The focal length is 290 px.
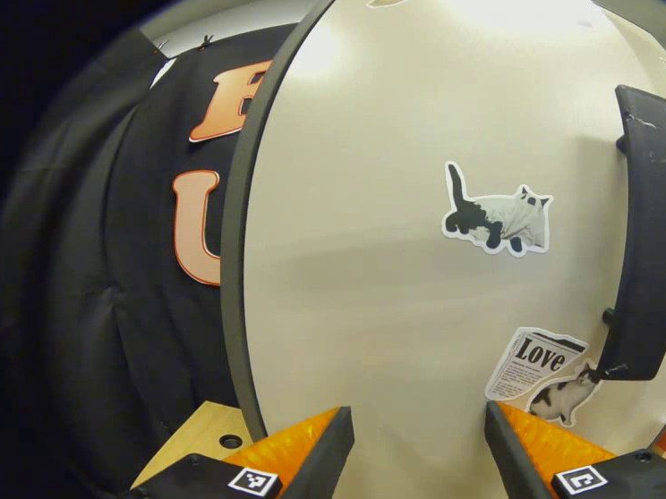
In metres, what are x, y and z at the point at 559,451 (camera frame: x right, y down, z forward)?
(0.077, 0.086, 0.055)

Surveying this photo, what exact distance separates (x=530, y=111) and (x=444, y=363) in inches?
6.18

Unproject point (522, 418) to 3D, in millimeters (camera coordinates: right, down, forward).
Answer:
(84, 92, 91)

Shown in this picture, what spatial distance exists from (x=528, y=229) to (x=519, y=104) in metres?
0.077

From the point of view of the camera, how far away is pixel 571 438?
60mm

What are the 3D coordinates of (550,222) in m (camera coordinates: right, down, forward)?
(0.100, -0.018, 0.107)

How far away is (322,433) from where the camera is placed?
0.347 feet

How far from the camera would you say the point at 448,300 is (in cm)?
12.2

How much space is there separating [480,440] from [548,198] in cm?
16.5

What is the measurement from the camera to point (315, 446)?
9.3 cm

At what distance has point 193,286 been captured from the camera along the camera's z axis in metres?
0.555

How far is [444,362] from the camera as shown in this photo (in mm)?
123

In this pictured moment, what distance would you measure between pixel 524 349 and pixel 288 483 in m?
0.130

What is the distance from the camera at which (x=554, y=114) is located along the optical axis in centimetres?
10.2

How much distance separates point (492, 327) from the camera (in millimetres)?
116

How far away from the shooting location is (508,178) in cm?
11.1

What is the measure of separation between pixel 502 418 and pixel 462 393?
1.13 inches
